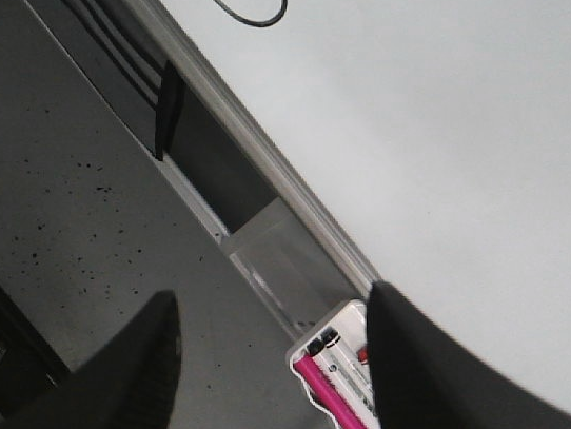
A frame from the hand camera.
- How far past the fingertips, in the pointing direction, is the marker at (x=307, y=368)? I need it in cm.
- About 25.4 cm.
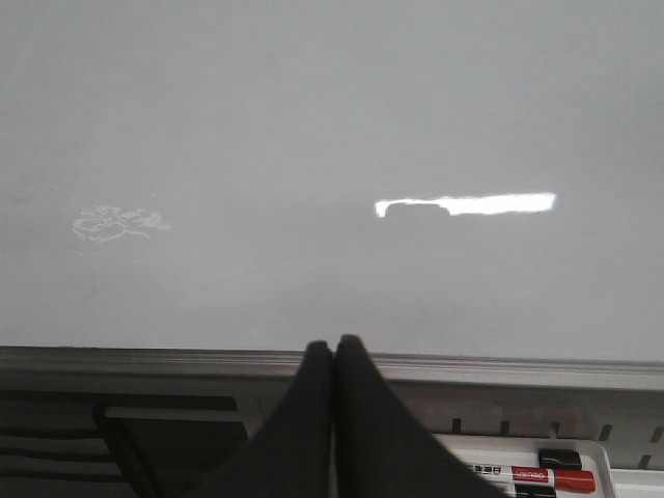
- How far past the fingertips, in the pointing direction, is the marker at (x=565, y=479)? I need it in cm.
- About 22.1 cm.
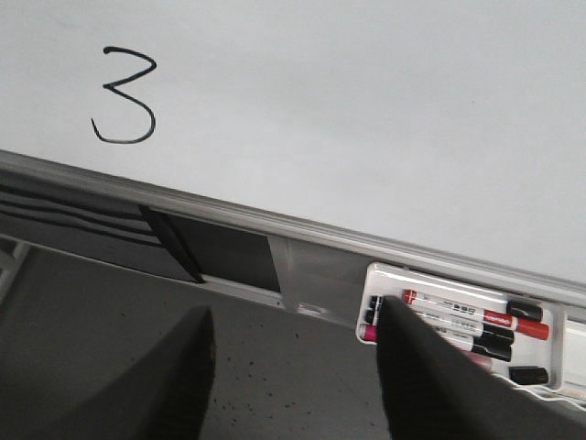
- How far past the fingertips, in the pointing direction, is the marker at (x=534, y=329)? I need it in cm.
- About 28.4 cm.
